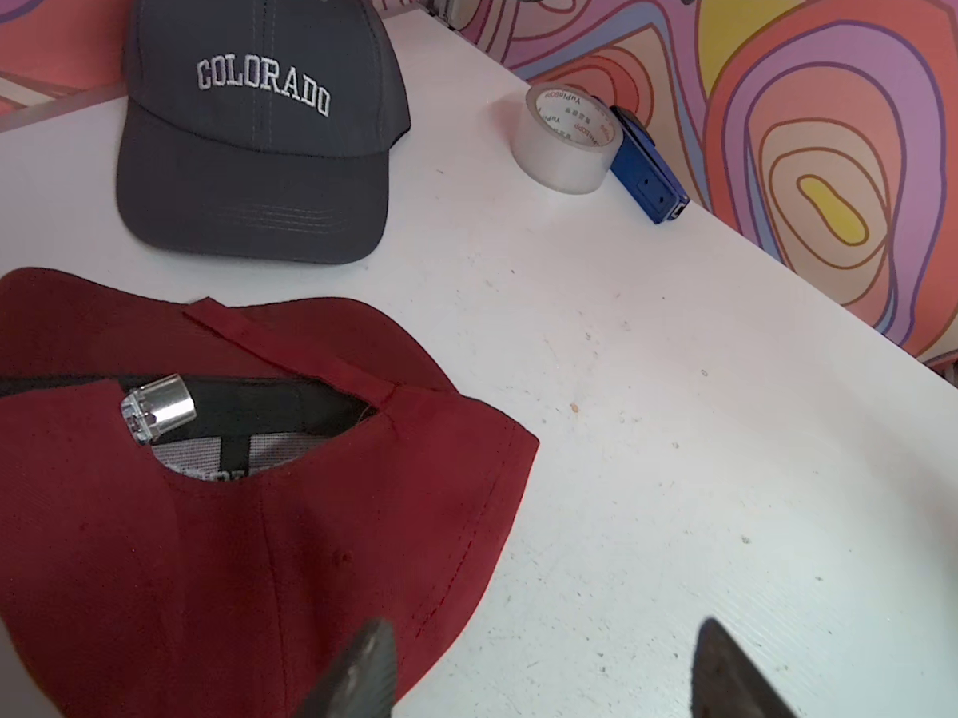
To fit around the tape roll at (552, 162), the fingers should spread 3.6 in.
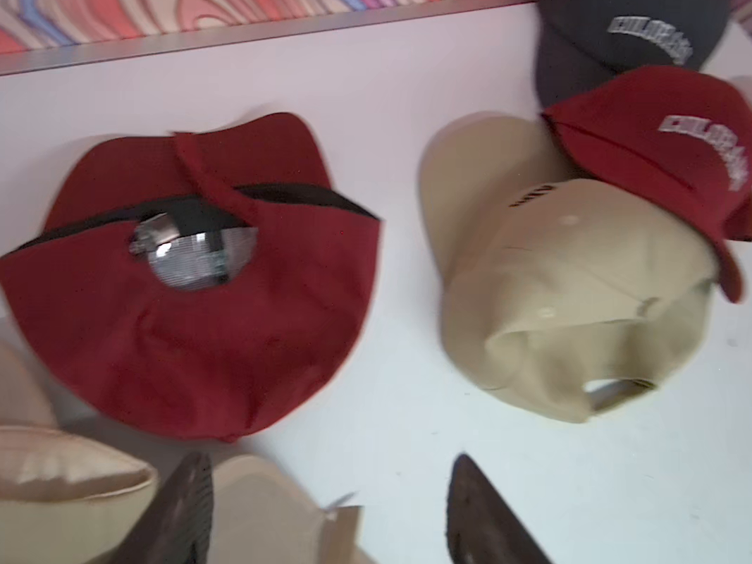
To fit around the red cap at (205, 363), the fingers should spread 7.3 in.
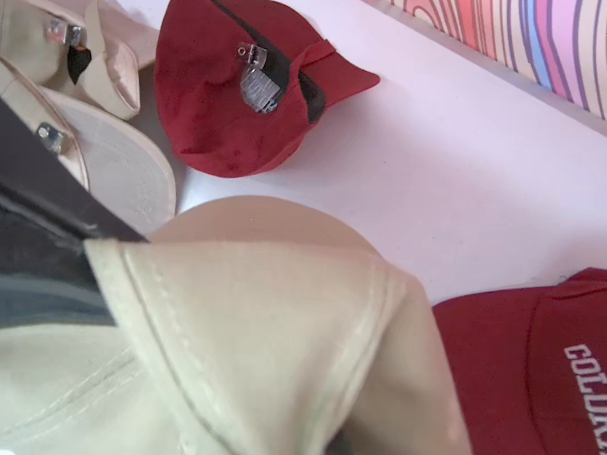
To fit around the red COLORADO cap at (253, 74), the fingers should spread 7.0 in.
